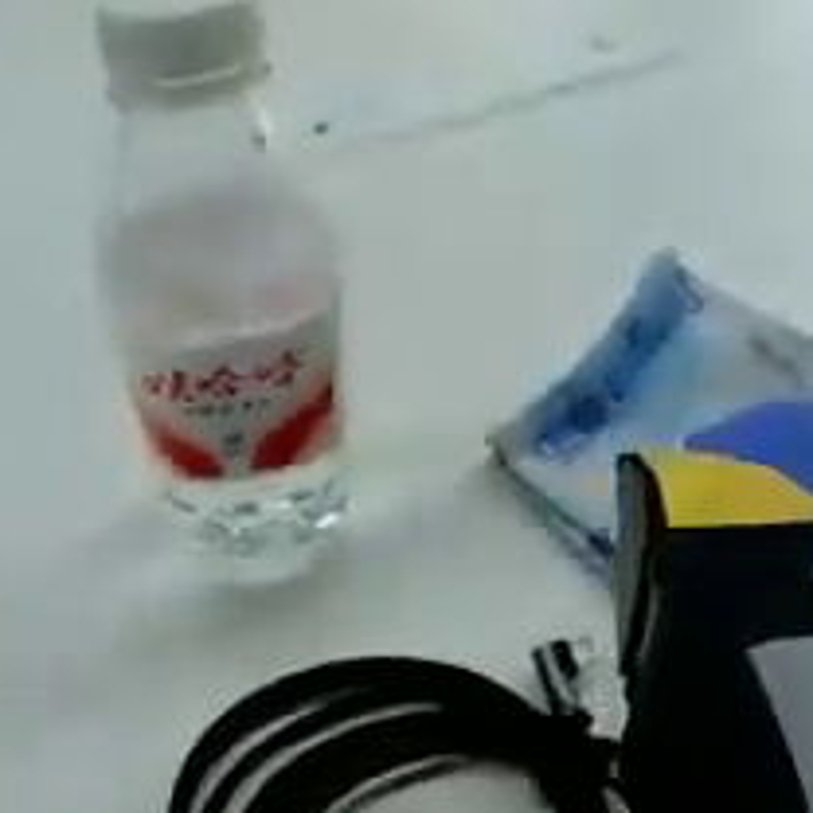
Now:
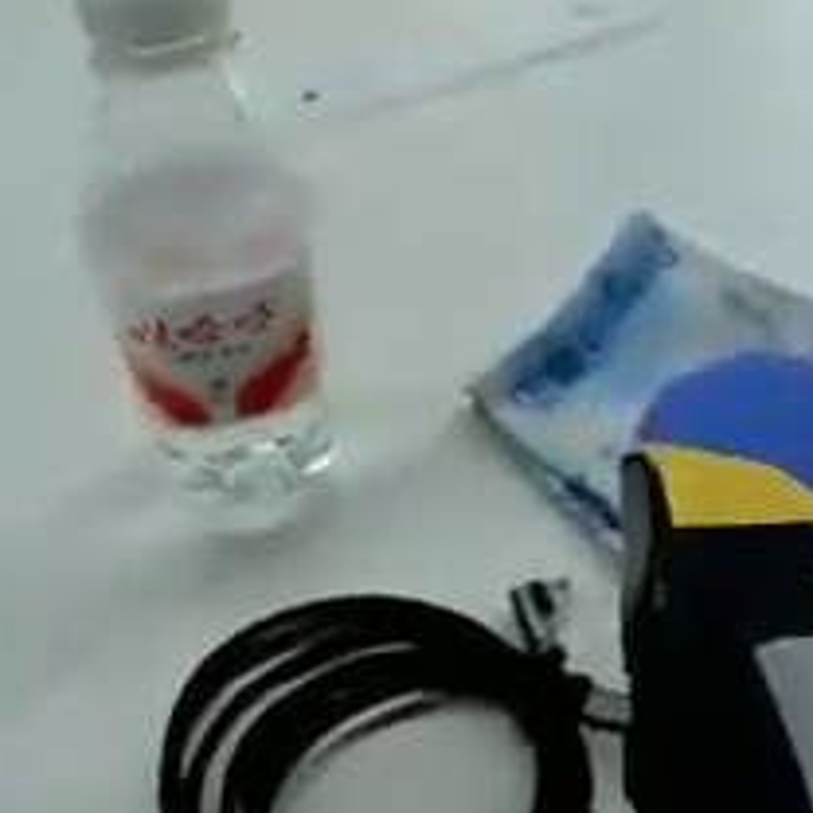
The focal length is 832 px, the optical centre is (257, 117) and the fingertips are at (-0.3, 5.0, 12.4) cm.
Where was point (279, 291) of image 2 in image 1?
[306, 340]
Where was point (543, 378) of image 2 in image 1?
[565, 428]
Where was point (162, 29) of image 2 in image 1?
[188, 58]
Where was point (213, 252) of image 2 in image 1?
[233, 293]
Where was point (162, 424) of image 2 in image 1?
[171, 475]
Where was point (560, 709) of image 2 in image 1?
[584, 772]
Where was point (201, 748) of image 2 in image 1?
[207, 808]
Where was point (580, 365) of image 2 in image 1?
[604, 414]
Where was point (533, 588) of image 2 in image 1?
[557, 647]
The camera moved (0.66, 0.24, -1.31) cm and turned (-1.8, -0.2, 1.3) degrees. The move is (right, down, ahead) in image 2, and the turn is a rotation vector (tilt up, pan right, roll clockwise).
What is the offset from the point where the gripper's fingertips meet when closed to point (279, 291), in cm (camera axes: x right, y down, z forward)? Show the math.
Match in image 1: (306, 340)
Lens distortion: small
Without the rotation = (306, 340) rotated by (1.8, 0.2, -1.3) degrees = (313, 311)
Shift in x = 313 - 279 = 34 px
Pixels from centre = 313 - 257 = 56 px
Depth = (focal length * move right - pixels from centre * move ahead) / shift = (832 * 0.66 - 56 * (-1.31)) / 34 = (549.12 - (-73.36)) / 34 = 622.48 / 34 = 18.3 cm
Right of the camera = (x - centre x) * depth / focal length = (279 - 257) * 18.3 / 832 = 0.5 cm
Down from the camera = (y - centre y) * depth / focal length = (291 - 117) * 18.3 / 832 = 3.8 cm
From the fingertips = (right, down, depth) - fingertips = (0.5, 3.8, 18.3) - (-0.3, 5.0, 12.4) = (0.8, -1.2, 5.9) cm
Between the fingers? no
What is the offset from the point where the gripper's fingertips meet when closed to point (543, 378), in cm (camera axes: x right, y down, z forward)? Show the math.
Match in image 1: (565, 428)
Lens distortion: too large to triangulate
Depth ≈ 25.9 cm
Right of the camera ≈ 9.6 cm
Down from the camera ≈ 8.8 cm
From the fingertips = (right, down, depth) - fingertips = (9.6, 8.8, 25.9) - (-0.3, 5.0, 12.4) = (9.9, 3.8, 13.5) cm
Between the fingers? no
